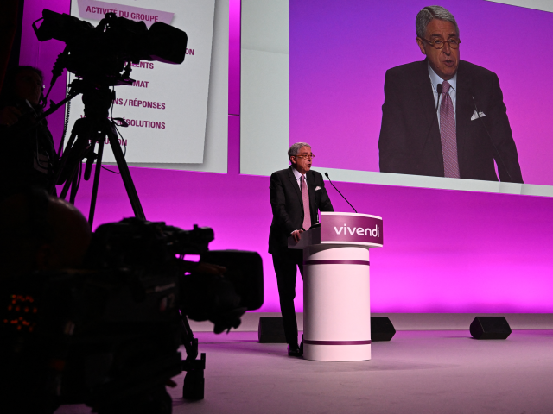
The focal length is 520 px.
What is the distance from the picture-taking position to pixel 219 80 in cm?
453

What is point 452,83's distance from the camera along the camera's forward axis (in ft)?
17.8

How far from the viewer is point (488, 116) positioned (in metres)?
5.51

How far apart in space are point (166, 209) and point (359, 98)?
2157 millimetres

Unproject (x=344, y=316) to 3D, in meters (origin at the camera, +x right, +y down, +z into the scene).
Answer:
(0.37, 0.60, 2.87)

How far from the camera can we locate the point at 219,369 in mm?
2520

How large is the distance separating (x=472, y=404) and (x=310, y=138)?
11.4 feet

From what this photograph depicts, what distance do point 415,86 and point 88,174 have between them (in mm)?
4231

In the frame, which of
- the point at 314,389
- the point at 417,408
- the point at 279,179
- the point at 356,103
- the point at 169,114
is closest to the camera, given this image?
the point at 417,408

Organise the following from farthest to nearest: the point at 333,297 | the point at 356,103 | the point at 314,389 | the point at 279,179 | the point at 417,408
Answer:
the point at 356,103 → the point at 279,179 → the point at 333,297 → the point at 314,389 → the point at 417,408

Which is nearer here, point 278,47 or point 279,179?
point 279,179

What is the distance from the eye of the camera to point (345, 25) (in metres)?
5.13

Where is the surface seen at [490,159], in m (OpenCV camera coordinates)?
(2.22, -0.49, 5.42)

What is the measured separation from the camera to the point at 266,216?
16.9 ft

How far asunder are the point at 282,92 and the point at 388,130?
116 centimetres

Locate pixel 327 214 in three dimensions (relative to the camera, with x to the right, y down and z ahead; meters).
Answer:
(0.28, 0.04, 2.84)

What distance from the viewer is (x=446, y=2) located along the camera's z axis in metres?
5.51

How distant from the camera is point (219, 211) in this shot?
16.4 feet

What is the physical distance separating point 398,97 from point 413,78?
282 mm

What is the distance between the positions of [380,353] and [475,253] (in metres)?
2.91

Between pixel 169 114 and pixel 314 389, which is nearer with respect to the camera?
pixel 314 389

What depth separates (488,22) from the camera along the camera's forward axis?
18.5ft

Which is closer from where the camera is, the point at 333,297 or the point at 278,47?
the point at 333,297
